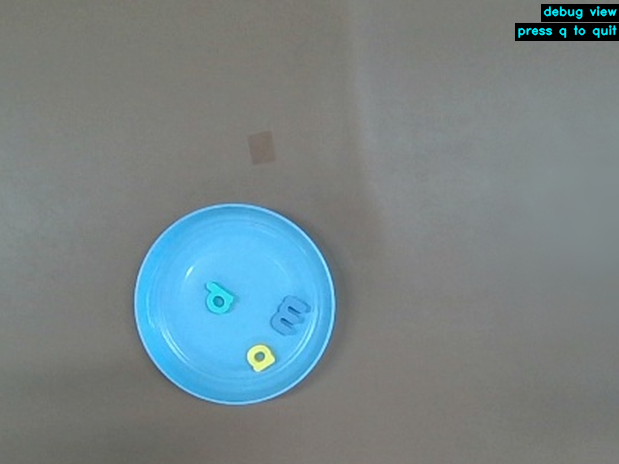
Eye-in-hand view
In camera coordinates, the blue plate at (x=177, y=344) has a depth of 57.0 centimetres.
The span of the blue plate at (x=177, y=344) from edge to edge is 19.8 centimetres.
